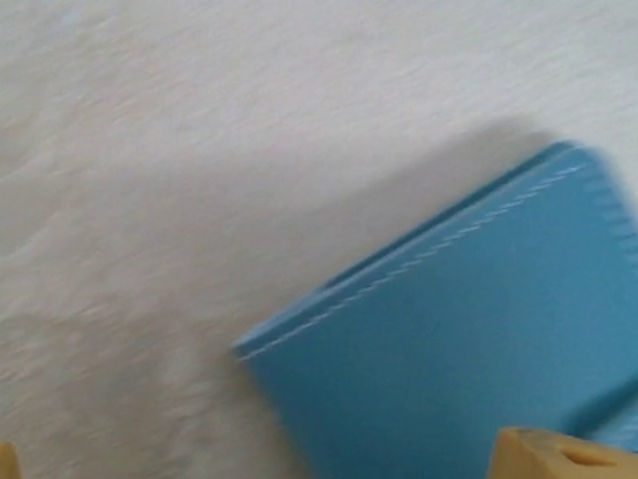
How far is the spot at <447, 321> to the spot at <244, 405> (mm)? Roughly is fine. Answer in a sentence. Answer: The distance of the spot at <447, 321> from the spot at <244, 405> is about 42 mm.
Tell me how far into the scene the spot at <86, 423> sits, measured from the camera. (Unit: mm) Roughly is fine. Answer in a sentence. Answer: The camera sees the spot at <86, 423> at a depth of 116 mm.
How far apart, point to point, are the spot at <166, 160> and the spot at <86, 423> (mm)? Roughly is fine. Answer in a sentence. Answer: Measured in 3D, the distance from the spot at <166, 160> to the spot at <86, 423> is 53 mm.
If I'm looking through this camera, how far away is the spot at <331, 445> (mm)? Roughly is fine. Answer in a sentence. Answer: The distance between the lens and the spot at <331, 445> is 111 mm.
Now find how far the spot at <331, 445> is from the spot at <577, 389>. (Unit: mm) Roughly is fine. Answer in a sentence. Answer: The spot at <577, 389> and the spot at <331, 445> sit about 45 mm from each other.
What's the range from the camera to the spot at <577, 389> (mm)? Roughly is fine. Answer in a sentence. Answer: The range from the camera to the spot at <577, 389> is 118 mm.
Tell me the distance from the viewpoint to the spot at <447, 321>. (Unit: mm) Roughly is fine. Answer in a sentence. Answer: The picture puts the spot at <447, 321> at a depth of 115 mm.
